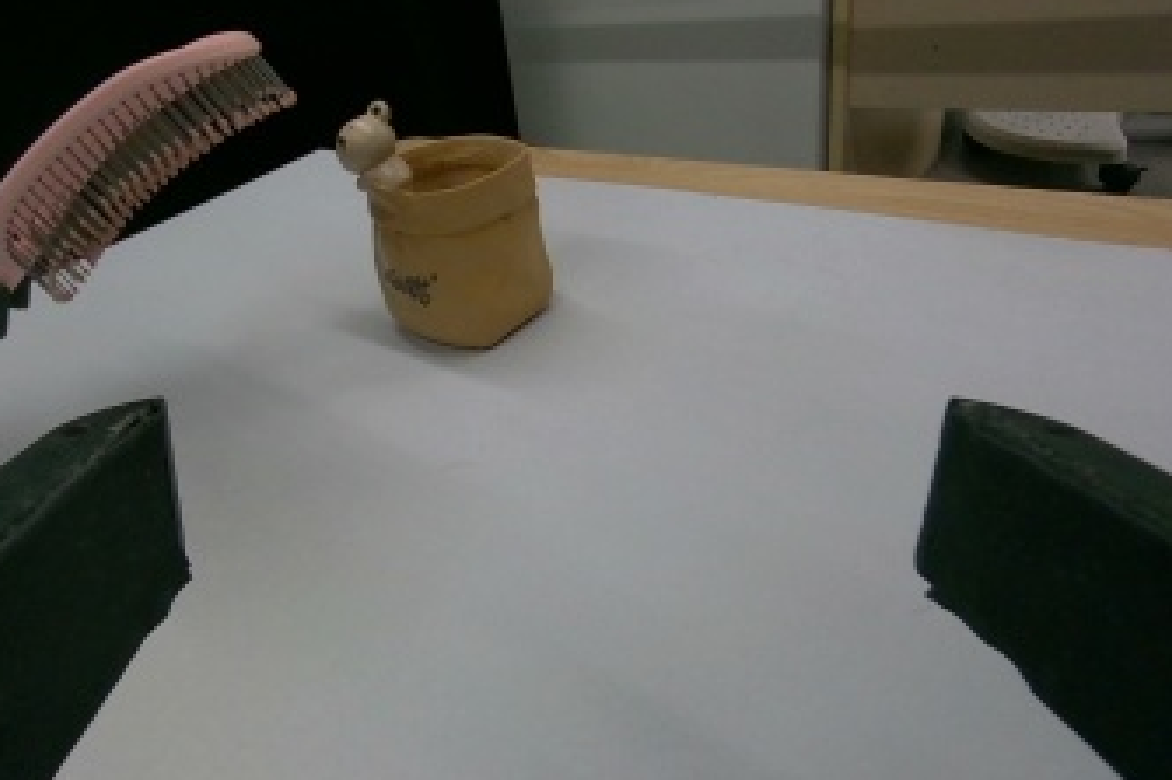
### How must the pouch at x=460, y=246 translate in the camera frame (left/right, up/down, forward/back) to arrive where the hairbrush at x=113, y=127 is? In mm, please.
left 113mm, up 28mm and back 67mm

### Is the pouch slimmer than 200mm?
yes

